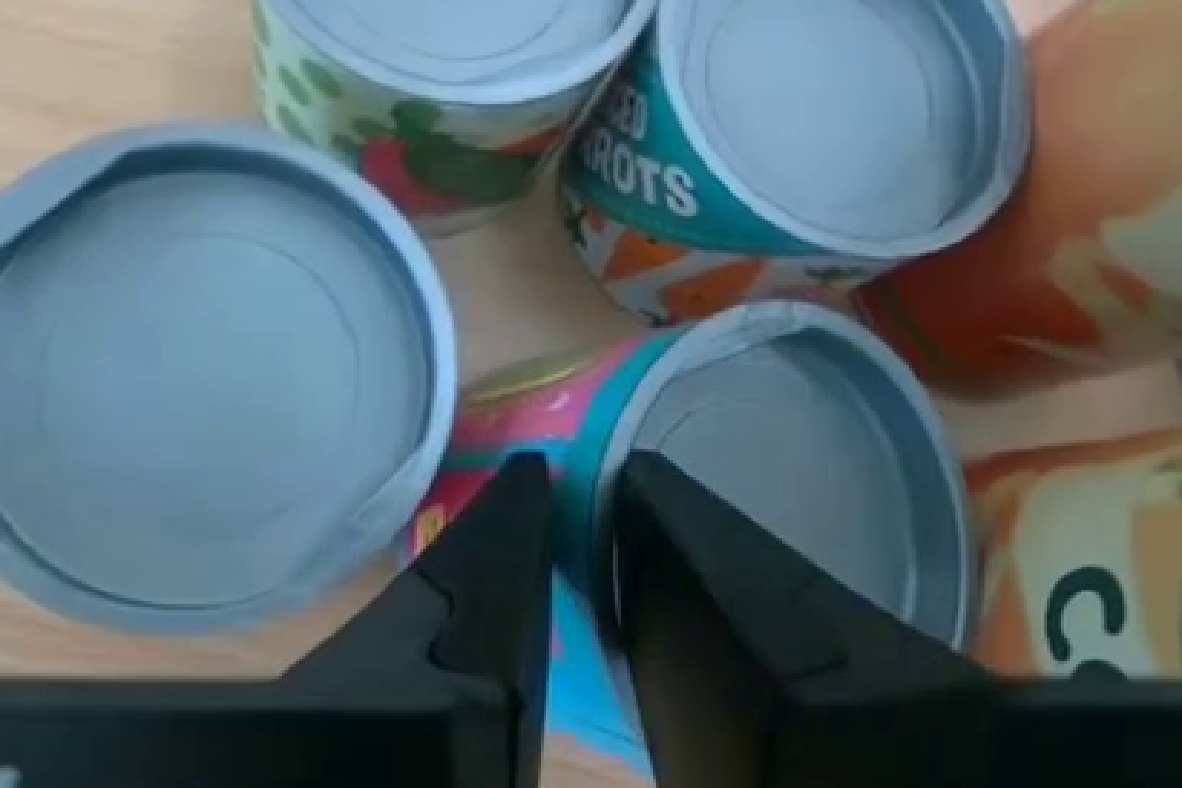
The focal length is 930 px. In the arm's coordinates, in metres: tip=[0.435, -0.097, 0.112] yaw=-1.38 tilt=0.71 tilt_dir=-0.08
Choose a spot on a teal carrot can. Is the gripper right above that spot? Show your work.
Teal carrot can: at (835, 79)
Spot straight below the gripper: (487, 541)
Offset right in the picture ≈ 0.044 m
Offset up in the picture ≈ 0.068 m
Picture right, in the arm's axes = (cos(yaw), sin(yaw)) = (cos(-1.38), sin(-1.38)) = (0.190, -0.982)
Picture up, in the arm's axes = (-sin(yaw), cos(yaw)) = (0.982, 0.190)
Move = offset right · picture right + offset up · picture up = 0.044 · (0.190, -0.982) + 0.068 · (0.982, 0.190) = (0.075, -0.030) m
New position = tip + move = (0.435, -0.097) + (0.075, -0.030) = (0.510, -0.127) m
Distance to move = √(0.075² + (-0.030)²) = 0.081 m
Lined up (within 0.02 m)? 0.081 ≥ 0.02, so no
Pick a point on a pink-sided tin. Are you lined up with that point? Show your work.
Pink-sided tin: at (786, 490)
Spot straight below the gripper: (487, 541)
Offset right in the picture ≈ 0.029 m
Offset up in the picture ≈ 0.002 m
Picture right, in the arm's axes = (cos(yaw), sin(yaw)) = (cos(-1.38), sin(-1.38)) = (0.190, -0.982)
Picture up, in the arm's axes = (-sin(yaw), cos(yaw)) = (0.982, 0.190)
Move = offset right · picture right + offset up · picture up = 0.029 · (0.190, -0.982) + 0.002 · (0.982, 0.190) = (0.007, -0.028) m
New position = tip + move = (0.435, -0.097) + (0.007, -0.028) = (0.442, -0.125) m
Distance to move = √(0.007² + (-0.028)²) = 0.029 m
Lined up (within 0.02 m)? 0.029 ≥ 0.02, so no
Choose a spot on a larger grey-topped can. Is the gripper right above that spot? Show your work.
Larger grey-topped can: at (179, 398)
Spot straight below the gripper: (487, 541)
Offset right in the picture ≈ -0.050 m
Offset up in the picture ≈ 0.012 m
Picture right, in the arm's axes = (cos(yaw), sin(yaw)) = (cos(-1.38), sin(-1.38)) = (0.190, -0.982)
Picture up, in the arm's axes = (-sin(yaw), cos(yaw)) = (0.982, 0.190)
Move = offset right · picture right + offset up · picture up = -0.050 · (0.190, -0.982) + 0.012 · (0.982, 0.190) = (0.002, 0.051) m
New position = tip + move = (0.435, -0.097) + (0.002, 0.051) = (0.437, -0.046) m
Distance to move = √(0.002² + 0.051²) = 0.051 m
Lined up (within 0.02 m)? 0.051 ≥ 0.02, so no
